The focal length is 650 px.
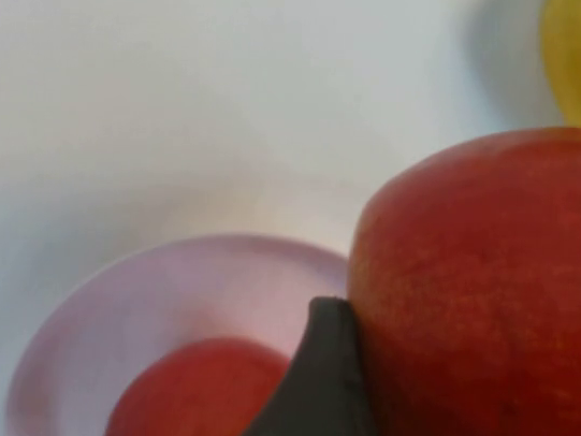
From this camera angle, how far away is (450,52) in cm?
23.9

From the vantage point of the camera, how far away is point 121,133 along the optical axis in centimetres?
24.9

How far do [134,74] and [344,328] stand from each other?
175mm

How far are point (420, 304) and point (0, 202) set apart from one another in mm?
212

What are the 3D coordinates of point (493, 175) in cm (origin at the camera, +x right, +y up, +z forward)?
(3.0, 0.6, 9.7)

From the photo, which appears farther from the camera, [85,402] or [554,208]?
[85,402]

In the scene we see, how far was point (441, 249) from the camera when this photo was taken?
0.305 feet

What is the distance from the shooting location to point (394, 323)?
0.308 ft

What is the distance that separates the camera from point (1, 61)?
244mm

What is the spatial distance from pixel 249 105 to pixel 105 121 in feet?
0.180

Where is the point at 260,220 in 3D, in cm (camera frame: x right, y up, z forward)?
(-1.2, -0.1, 25.4)

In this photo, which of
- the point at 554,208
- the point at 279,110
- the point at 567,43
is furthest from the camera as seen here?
the point at 279,110

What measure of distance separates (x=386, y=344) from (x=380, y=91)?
0.536 ft

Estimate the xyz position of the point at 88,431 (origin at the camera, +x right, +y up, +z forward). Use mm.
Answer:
(-84, -88, 273)

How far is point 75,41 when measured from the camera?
242mm

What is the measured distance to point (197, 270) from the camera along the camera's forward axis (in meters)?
0.255

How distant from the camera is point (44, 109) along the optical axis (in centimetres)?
24.8

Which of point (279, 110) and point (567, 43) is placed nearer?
point (567, 43)

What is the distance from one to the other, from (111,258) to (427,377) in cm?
19.2

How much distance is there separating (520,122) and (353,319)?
16.8 cm

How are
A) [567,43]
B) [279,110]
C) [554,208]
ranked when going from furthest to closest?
[279,110], [567,43], [554,208]

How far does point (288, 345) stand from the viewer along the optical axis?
0.857 feet

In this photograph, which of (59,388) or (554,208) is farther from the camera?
(59,388)
